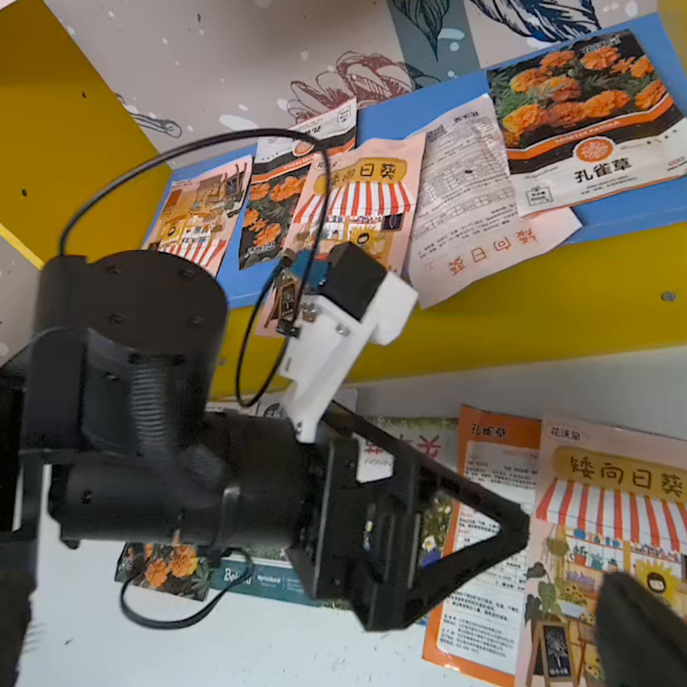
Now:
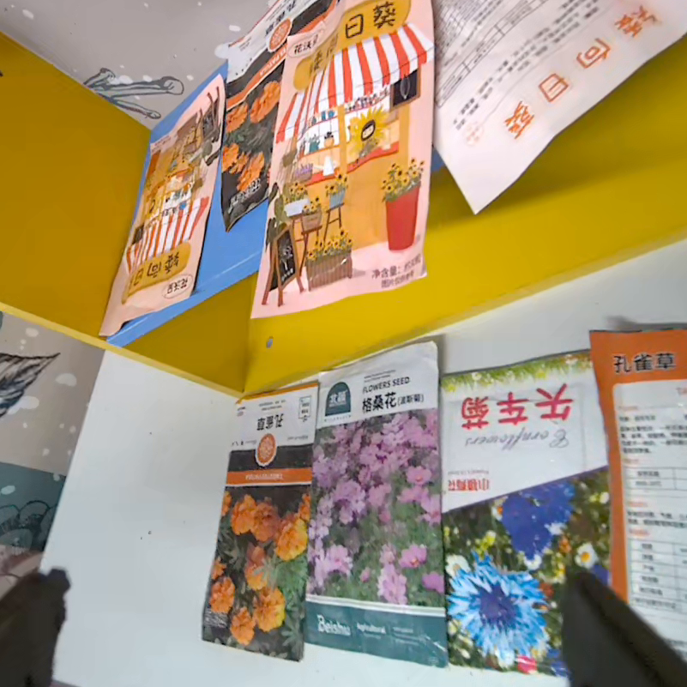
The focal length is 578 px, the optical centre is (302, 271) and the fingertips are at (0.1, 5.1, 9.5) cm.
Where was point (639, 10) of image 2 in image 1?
[528, 231]
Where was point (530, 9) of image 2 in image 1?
[474, 206]
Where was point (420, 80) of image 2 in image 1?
[403, 220]
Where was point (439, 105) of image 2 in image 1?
[412, 240]
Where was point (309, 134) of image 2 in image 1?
[322, 226]
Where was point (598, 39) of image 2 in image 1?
[506, 237]
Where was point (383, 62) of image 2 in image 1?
[381, 199]
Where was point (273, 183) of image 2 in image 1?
[286, 249]
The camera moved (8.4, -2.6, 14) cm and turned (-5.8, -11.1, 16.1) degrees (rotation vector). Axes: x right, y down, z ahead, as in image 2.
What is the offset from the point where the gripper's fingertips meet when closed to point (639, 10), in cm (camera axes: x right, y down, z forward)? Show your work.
Match in image 1: (528, 231)
Lens distortion: small, but non-square pixels can throw off triangulation
Estimated depth ≈ 20.4 cm
Right of the camera ≈ 11.9 cm
Down from the camera ≈ -8.6 cm
Offset = (right, down, depth) - fingertips = (11.9, -8.6, 20.4) - (0.1, 5.1, 9.5) = (11.8, -13.7, 10.9) cm
Would closing now pinch that exact spot? no
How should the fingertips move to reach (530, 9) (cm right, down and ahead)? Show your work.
Match in image 1: (474, 206)
Lens distortion: small, but non-square pixels can throw off triangulation
Estimated depth ≈ 23.8 cm
Right of the camera ≈ 9.4 cm
Down from the camera ≈ -10.0 cm
Offset = (right, down, depth) - fingertips = (9.4, -10.0, 23.8) - (0.1, 5.1, 9.5) = (9.3, -15.1, 14.3) cm
Would closing now pinch that exact spot? no
